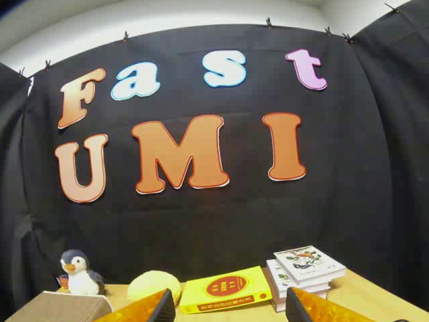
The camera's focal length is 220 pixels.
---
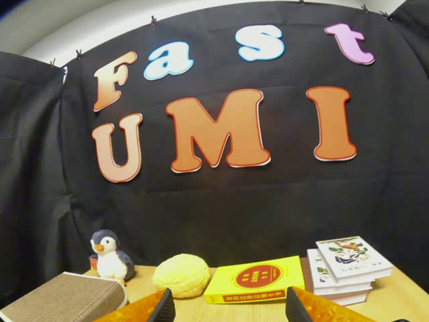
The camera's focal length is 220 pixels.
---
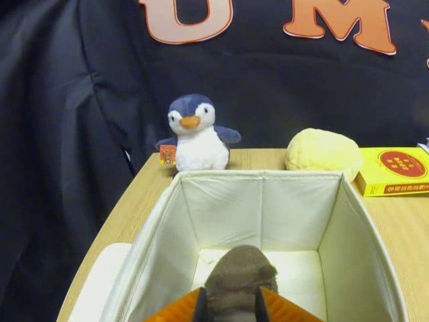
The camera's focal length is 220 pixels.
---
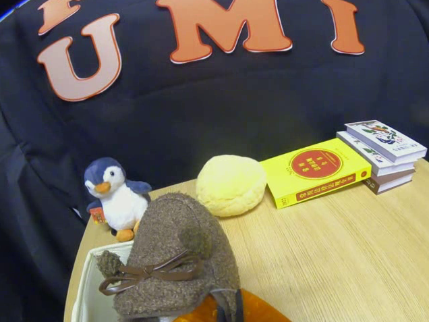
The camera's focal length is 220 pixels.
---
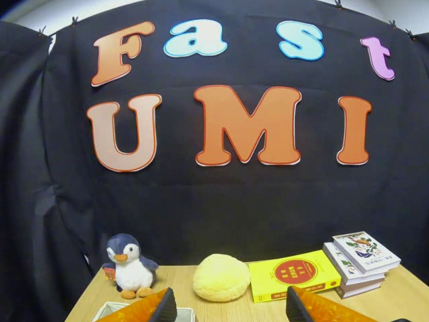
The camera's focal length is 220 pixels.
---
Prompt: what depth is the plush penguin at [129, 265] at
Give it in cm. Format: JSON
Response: {"result_cm": 54.2}

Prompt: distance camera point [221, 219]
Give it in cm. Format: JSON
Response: {"result_cm": 79.6}

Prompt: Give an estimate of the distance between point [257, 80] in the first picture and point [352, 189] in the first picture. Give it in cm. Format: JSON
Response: {"result_cm": 68.8}

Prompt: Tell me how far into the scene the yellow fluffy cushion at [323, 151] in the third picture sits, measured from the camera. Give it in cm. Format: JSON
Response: {"result_cm": 39.7}

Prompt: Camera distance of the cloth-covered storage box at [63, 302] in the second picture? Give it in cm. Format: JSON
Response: {"result_cm": 26.5}

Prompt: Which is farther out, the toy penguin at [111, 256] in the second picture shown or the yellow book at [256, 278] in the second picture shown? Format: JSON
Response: {"result": "toy penguin"}

